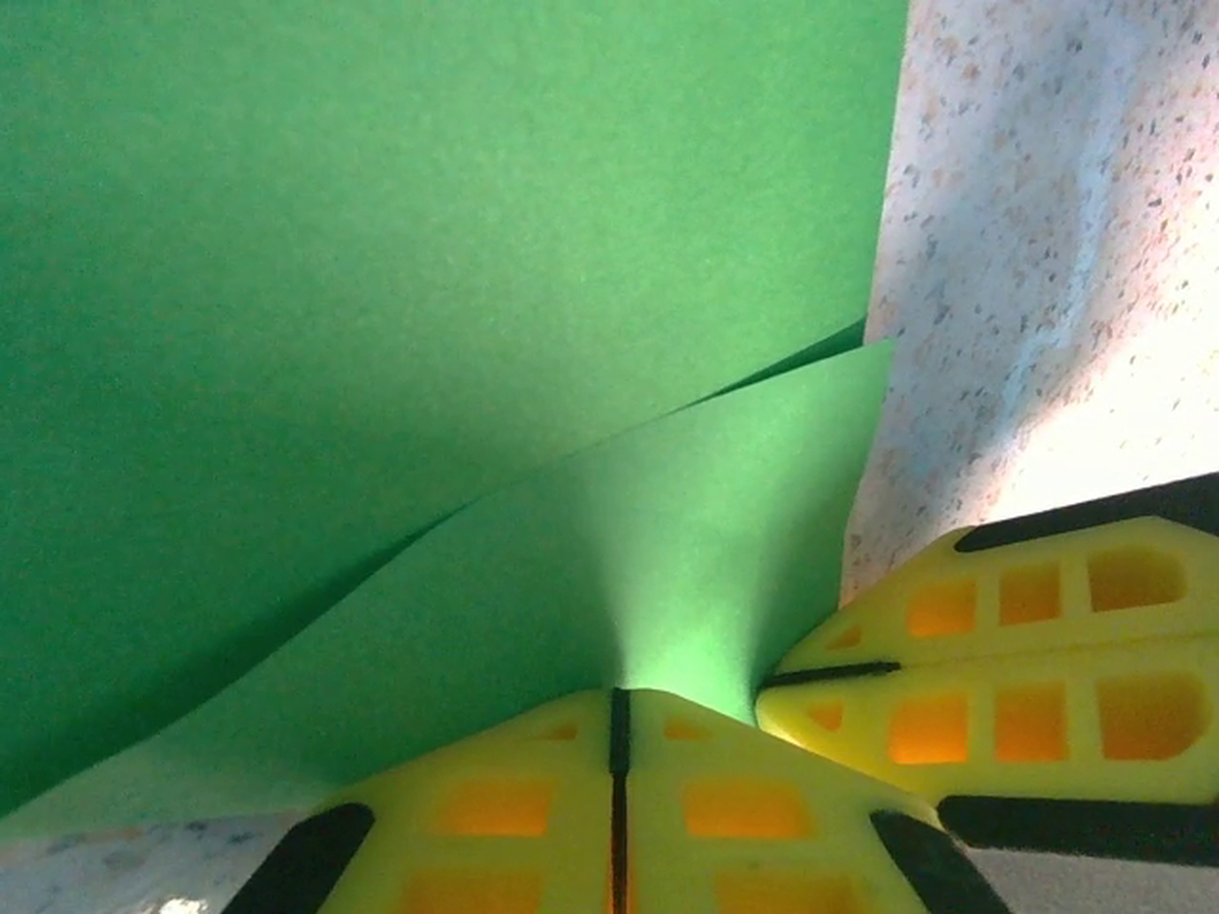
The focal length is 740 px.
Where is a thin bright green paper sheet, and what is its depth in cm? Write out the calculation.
Pixel: (667, 560)
Opposite edges: (42, 833), (848, 511)
Size in the image = √((848 - 42)² + (833 - 511)²) = 868 px
Actual size ≈ 9.6 cm
Depth = focal length × actual size / size in the image = 740 × 9.6 / 868 = 8.2 cm
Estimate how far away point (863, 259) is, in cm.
8.7
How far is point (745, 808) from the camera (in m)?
0.068
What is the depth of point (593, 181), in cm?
5.9
